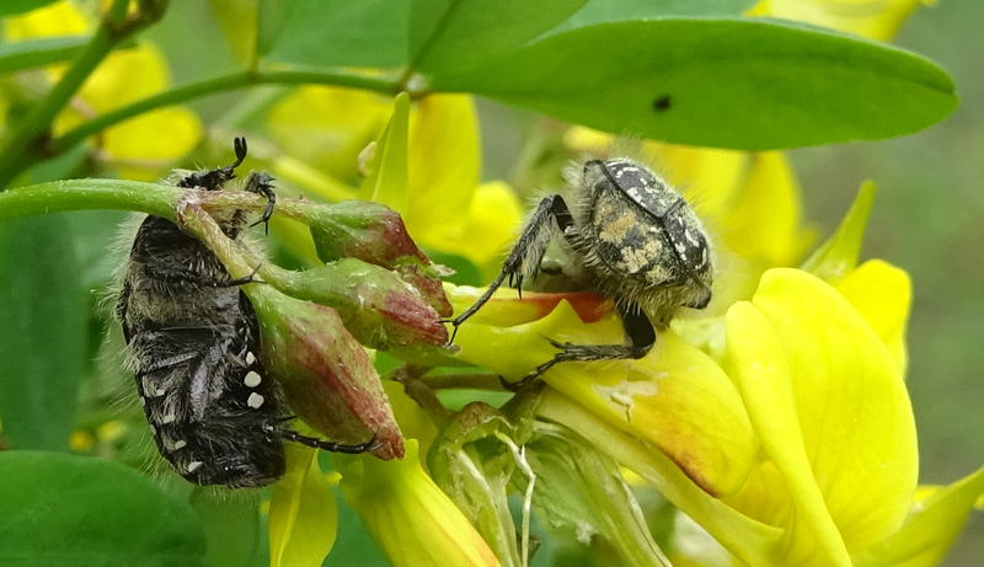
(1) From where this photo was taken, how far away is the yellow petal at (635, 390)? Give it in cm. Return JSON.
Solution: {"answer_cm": 5.5}
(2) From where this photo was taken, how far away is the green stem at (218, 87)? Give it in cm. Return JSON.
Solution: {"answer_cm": 6.4}
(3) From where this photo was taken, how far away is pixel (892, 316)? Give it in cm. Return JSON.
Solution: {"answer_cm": 6.4}
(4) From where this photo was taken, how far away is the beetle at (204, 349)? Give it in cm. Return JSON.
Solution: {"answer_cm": 5.1}
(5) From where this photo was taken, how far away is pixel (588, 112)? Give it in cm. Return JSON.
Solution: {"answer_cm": 6.3}
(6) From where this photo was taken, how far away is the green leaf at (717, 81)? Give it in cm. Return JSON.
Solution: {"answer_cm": 6.0}
